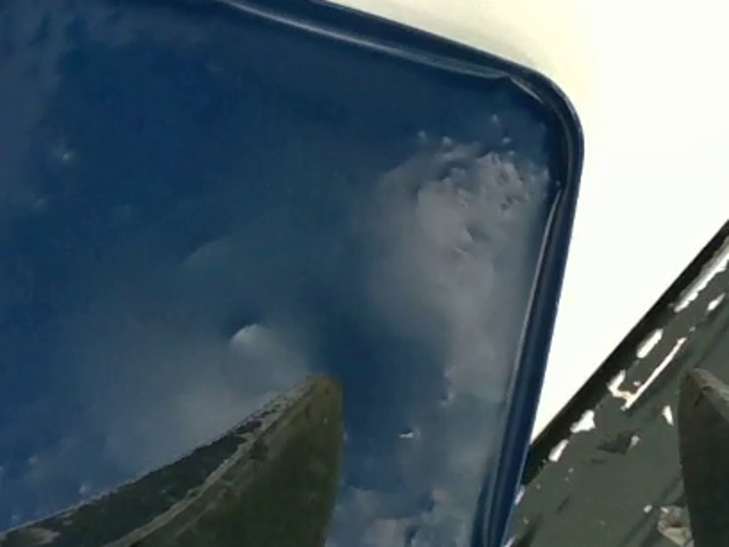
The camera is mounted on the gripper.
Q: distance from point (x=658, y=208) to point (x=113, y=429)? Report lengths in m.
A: 0.181 m
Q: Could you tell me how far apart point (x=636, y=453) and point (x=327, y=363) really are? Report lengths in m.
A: 0.104 m
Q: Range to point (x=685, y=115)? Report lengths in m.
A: 0.241 m
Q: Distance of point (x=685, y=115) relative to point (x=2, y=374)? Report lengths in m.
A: 0.221 m
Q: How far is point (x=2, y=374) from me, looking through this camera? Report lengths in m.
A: 0.242 m
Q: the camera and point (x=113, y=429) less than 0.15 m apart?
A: nope
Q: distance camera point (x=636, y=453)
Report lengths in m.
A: 0.242 m
